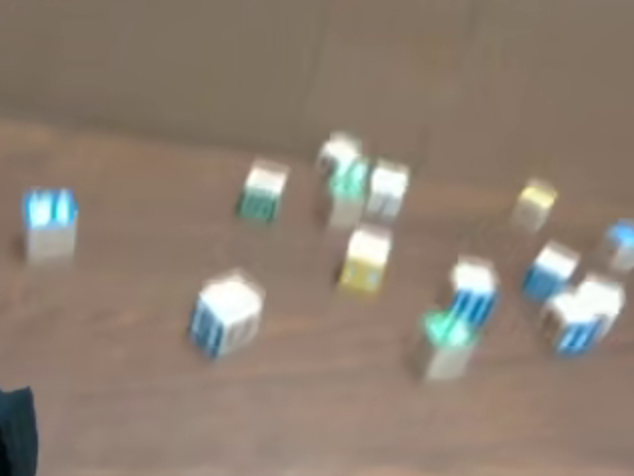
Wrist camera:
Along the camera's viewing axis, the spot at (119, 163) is 576 mm out.
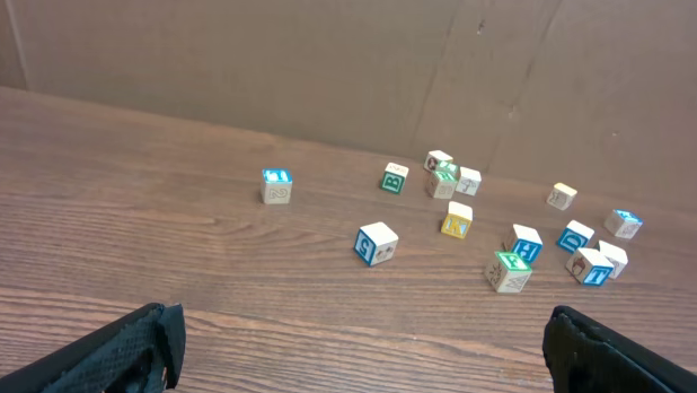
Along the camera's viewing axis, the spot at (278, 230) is 397 mm out.
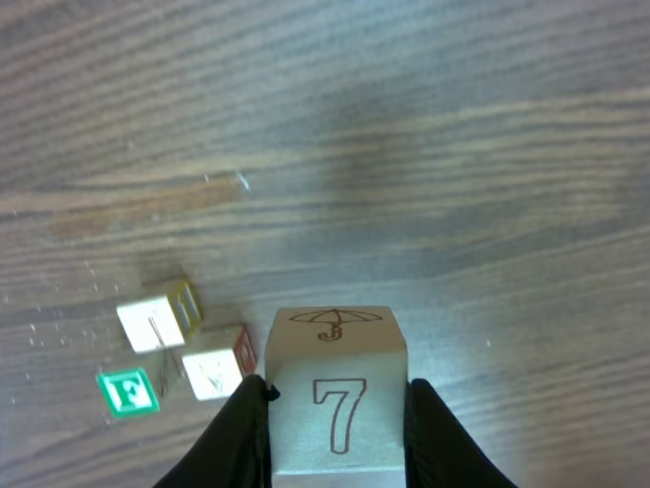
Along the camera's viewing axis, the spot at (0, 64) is 239 mm out.
